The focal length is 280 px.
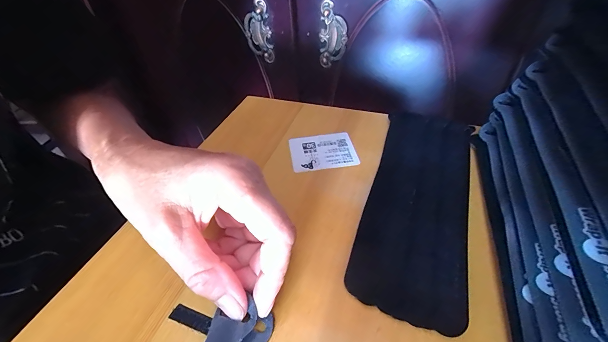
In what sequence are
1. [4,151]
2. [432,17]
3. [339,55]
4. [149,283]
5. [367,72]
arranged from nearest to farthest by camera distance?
1. [149,283]
2. [4,151]
3. [432,17]
4. [339,55]
5. [367,72]

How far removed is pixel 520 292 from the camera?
0.497ft

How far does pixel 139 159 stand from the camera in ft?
0.513

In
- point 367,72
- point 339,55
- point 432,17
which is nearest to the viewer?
point 432,17

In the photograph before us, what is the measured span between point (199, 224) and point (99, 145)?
85 mm

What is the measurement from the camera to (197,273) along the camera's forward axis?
0.142 meters

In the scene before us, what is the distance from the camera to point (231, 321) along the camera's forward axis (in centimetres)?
14.9

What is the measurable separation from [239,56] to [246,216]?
38.7 cm

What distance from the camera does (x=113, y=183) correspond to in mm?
156

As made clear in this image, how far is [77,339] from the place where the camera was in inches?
6.23

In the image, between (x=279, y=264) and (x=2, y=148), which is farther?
(x=2, y=148)

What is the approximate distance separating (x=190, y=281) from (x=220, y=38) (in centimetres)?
42.1

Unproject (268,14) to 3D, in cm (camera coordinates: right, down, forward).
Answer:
(-5.2, -22.8, 41.5)

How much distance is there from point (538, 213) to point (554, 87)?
0.088 m

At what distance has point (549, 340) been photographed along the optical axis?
129mm

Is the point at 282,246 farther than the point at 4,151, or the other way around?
the point at 4,151

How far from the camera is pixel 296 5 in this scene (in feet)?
1.299

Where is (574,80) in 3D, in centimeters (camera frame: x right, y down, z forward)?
(16.5, -5.5, 17.4)

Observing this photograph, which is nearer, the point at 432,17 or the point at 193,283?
the point at 193,283

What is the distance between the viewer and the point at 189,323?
160 mm

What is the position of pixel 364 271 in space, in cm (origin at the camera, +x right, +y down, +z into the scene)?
(3.6, 6.0, 17.1)

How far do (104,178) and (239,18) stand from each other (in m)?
0.358

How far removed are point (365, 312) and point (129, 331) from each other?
0.436ft
